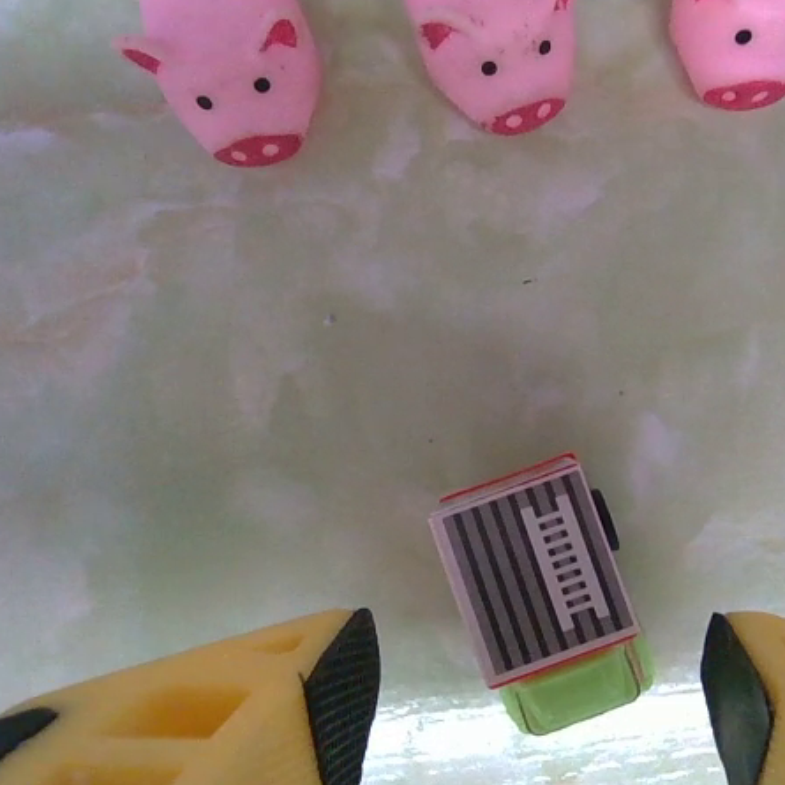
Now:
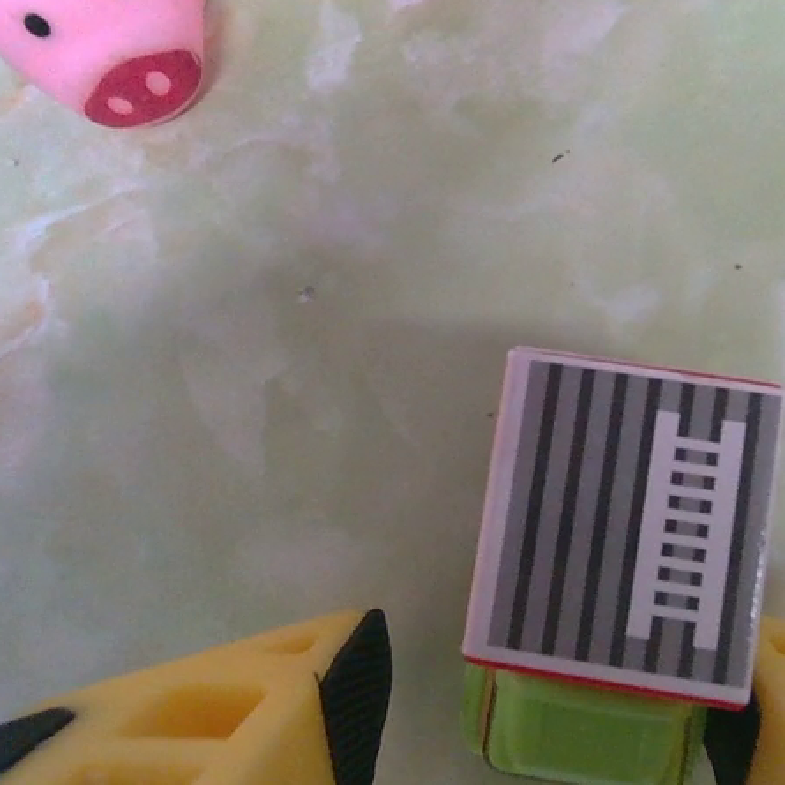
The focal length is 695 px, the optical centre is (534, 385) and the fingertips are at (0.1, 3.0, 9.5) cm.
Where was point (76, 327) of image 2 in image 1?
[160, 290]
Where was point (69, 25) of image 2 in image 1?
[225, 107]
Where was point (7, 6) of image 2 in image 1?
[189, 87]
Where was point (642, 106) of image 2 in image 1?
[595, 265]
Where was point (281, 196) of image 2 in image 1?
[330, 245]
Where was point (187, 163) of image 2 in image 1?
[272, 199]
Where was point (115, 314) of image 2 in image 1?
[191, 290]
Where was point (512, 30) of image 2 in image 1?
[524, 182]
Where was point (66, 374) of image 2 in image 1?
[143, 322]
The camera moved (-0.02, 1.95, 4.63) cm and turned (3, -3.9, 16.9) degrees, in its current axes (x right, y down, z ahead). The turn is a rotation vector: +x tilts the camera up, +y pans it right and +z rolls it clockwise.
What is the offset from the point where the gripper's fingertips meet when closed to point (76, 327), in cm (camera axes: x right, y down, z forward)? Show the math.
In image 1: (160, 290)
Lens distortion: small
Without the rotation = (160, 290) rotated by (-3, 3.9, -16.9) degrees = (213, 431)
Shift in x = 213 - 76 = 137 px
Pixels from centre = 213 - 534 = -321 px
Depth = (focal length · move right - pixels from centre · move ahead) / shift = (695 · (-0.02) - (-321) · 4.63) / 137 = (-13.9 - (-1486.23)) / 137 = 1472.33 / 137 = 10.7 cm
Right of the camera = (x - centre x) · depth / focal length = (76 - 534) · 10.7 / 695 = -7.1 cm
Down from the camera = (y - centre y) · depth / focal length = (327 - 385) · 10.7 / 695 = -0.9 cm
Offset = (right, down, depth) - fingertips = (-7.1, -0.9, 10.7) - (0.1, 3.0, 9.5) = (-7.2, -3.9, 1.2) cm
Between the fingers? no
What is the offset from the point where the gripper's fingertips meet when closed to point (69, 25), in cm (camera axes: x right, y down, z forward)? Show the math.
In image 1: (225, 107)
Lens distortion: small
Without the rotation = (225, 107) rotated by (-3, 3.9, -16.9) degrees = (225, 245)
Shift in y = 245 - 25 = 220 px
Pixels from centre = 245 - 385 = -140 px
Depth = (focal length · move down - pixels from centre · move ahead) / shift = (695 · 1.95 - (-140) · 4.63) / 220 = (1355.25 - (-648.2)) / 220 = 2003.45 / 220 = 9.1 cm
Right of the camera = (x - centre x) · depth / focal length = (69 - 534) · 9.1 / 695 = -6.1 cm
Down from the camera = (y - centre y) · depth / focal length = (25 - 385) · 9.1 / 695 = -4.7 cm
Offset = (right, down, depth) - fingertips = (-6.1, -4.7, 9.1) - (0.1, 3.0, 9.5) = (-6.2, -7.7, -0.4) cm
Between the fingers? no
